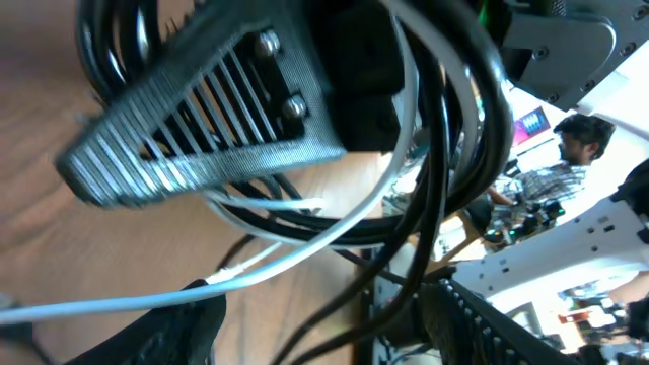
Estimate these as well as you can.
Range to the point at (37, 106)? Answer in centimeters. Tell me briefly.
Estimated at 28.9 centimetres.
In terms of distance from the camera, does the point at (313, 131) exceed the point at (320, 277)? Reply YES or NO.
NO
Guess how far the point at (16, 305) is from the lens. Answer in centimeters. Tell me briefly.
About 22.3 centimetres from the camera.
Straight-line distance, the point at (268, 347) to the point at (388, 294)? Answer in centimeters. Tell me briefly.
24.7 centimetres
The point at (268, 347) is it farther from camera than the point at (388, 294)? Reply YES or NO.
NO
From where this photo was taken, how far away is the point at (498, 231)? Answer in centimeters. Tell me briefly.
The camera is 176.3 centimetres from the point at (498, 231).
